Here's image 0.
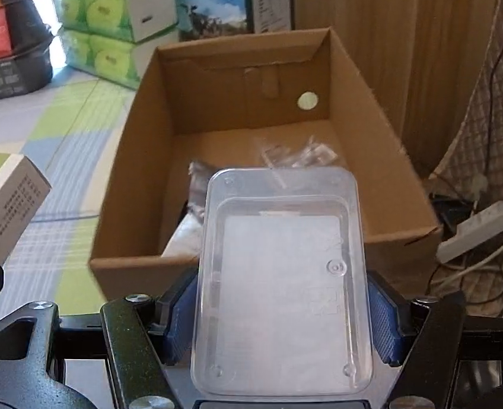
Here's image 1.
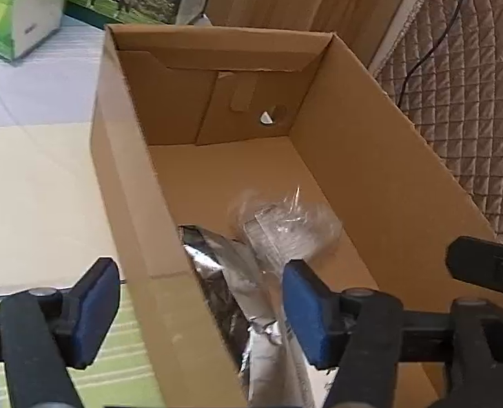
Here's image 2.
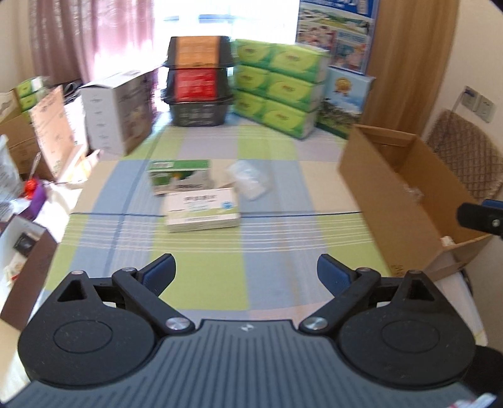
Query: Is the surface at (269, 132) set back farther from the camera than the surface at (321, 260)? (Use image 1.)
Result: yes
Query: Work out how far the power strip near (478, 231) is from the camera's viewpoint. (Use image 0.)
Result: The depth is 27.8 in.
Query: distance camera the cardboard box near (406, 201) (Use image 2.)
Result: 12.0 in or so.
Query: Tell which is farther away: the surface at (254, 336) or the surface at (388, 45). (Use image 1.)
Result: Looks like the surface at (388, 45).
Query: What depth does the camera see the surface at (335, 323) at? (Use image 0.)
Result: It's 4.6 in away.
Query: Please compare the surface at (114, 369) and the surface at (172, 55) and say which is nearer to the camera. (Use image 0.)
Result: The nearer one is the surface at (114, 369).
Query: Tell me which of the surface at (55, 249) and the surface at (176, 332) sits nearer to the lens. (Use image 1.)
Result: Closer: the surface at (176, 332)
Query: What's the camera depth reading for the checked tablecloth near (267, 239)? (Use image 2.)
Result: 15.3 in.
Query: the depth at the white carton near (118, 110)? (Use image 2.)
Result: 17.1 in.
